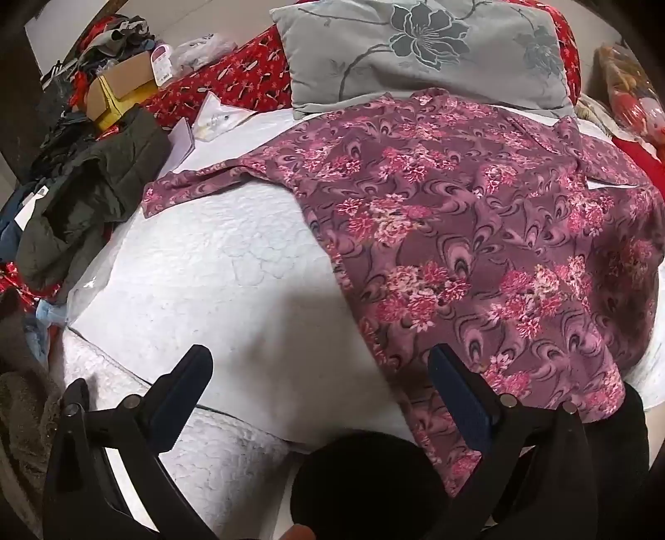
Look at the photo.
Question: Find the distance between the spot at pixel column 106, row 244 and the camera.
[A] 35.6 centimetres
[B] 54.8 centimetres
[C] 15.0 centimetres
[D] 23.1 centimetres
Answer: [A]

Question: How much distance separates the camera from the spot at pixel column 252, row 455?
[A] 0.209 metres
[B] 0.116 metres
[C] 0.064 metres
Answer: [A]

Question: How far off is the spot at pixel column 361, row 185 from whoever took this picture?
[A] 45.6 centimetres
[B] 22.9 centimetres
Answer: [B]

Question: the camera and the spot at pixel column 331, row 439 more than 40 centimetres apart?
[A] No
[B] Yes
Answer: [A]

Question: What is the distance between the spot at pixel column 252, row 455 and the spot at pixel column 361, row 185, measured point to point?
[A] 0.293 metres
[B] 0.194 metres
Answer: [A]

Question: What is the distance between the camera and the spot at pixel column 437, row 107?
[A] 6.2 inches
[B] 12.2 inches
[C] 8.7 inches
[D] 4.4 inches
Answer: [B]

